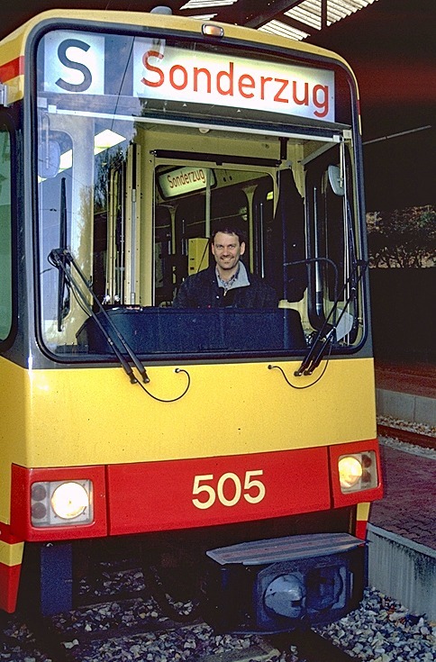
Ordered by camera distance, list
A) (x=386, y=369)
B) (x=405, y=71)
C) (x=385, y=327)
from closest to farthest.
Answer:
(x=405, y=71), (x=386, y=369), (x=385, y=327)

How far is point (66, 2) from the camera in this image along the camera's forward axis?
9273 millimetres

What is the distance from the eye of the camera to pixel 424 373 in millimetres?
14688

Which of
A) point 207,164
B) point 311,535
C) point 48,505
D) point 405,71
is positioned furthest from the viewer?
point 405,71

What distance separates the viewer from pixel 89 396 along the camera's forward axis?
3.17 metres

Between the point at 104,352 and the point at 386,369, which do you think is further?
the point at 386,369

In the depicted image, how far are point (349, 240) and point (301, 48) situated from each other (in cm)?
95

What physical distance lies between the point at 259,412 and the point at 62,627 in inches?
63.1

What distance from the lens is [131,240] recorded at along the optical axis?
4.50 metres

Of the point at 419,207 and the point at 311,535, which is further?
the point at 419,207

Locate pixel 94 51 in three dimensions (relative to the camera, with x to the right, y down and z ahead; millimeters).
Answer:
(-528, -1190, 3312)

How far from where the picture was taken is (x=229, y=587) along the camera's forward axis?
10.6 feet

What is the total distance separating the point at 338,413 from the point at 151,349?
0.97 m

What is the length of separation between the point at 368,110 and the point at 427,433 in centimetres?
528

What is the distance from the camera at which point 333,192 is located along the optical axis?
393 centimetres

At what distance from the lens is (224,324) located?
3547mm

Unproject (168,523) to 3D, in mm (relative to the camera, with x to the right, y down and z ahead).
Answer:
(-205, 806, 3250)

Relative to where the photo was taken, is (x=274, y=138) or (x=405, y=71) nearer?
(x=274, y=138)

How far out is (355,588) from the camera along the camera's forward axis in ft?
11.4

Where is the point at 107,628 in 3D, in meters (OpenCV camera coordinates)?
(-0.57, 1.54, 4.03)

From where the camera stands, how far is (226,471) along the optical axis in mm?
3377

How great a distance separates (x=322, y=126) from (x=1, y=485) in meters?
2.23

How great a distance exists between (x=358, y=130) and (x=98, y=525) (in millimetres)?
2283
